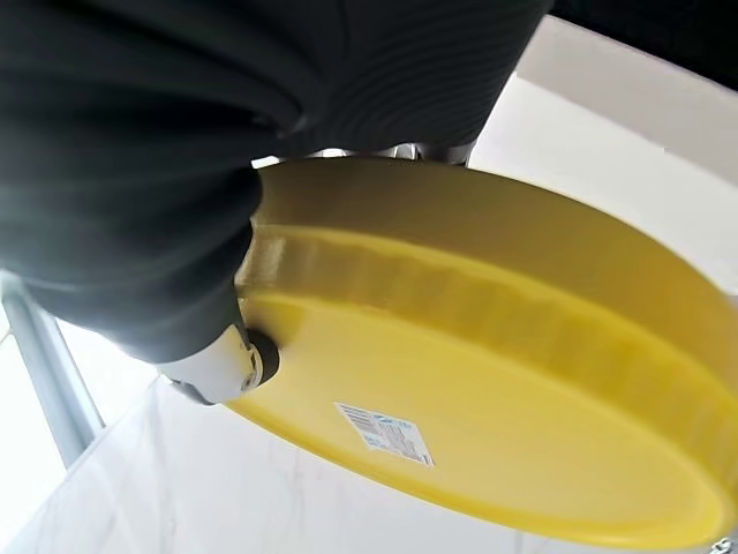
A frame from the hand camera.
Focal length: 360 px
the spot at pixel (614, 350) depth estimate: 0.083 metres
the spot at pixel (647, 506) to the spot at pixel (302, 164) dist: 0.172 metres
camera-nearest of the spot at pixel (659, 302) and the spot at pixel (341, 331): the spot at pixel (659, 302)
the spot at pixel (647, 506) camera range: 0.135 metres
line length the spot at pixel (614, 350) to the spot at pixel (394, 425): 0.107 metres
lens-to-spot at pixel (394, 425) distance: 0.169 metres
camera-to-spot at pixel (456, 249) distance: 0.084 metres
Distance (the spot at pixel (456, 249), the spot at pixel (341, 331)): 0.047 metres
